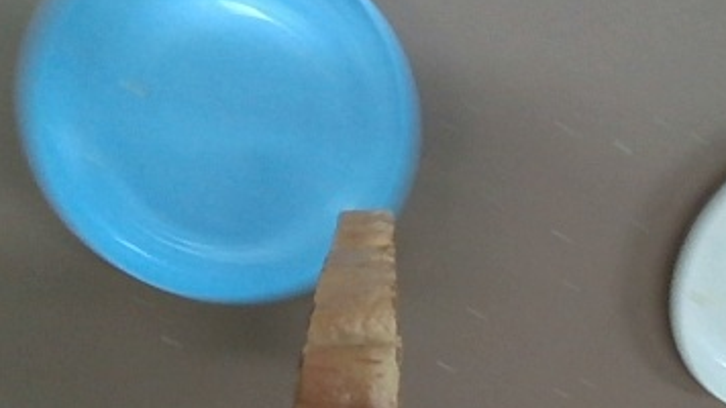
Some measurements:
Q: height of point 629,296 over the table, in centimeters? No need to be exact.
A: 0 cm
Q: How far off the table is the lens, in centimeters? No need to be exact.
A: 44 cm
